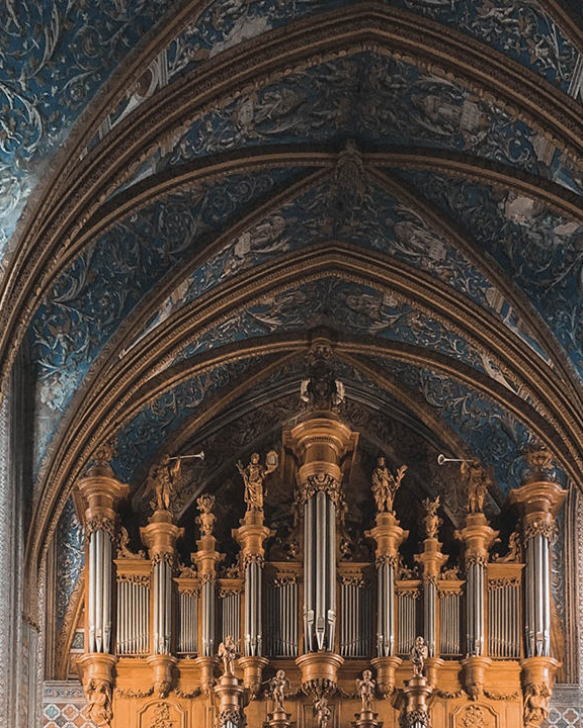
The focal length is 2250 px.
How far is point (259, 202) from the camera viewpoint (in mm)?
33368

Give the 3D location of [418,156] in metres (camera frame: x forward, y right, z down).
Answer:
(31.85, 1.80, -2.95)

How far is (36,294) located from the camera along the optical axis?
28852mm

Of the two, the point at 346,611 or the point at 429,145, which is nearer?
the point at 429,145

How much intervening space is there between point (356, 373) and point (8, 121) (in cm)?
1322

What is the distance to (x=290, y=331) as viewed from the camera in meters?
38.2

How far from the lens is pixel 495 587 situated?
125 feet

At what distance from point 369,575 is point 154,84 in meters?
12.6

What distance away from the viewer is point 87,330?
1342 inches

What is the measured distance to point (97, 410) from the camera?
34.8 meters

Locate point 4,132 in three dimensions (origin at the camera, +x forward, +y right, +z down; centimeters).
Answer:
(2768, -352, -284)

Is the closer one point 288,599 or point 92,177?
point 92,177

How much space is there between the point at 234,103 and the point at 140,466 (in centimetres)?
1089

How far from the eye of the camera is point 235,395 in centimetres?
3945

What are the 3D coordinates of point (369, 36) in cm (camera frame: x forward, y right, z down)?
(2896, 101, -421)

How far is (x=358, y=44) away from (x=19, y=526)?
29.7 ft

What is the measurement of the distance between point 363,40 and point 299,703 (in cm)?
1271

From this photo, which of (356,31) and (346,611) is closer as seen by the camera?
(356,31)

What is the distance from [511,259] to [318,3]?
6.74 m

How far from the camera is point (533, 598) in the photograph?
124ft

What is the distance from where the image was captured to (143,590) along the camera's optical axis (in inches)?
1498
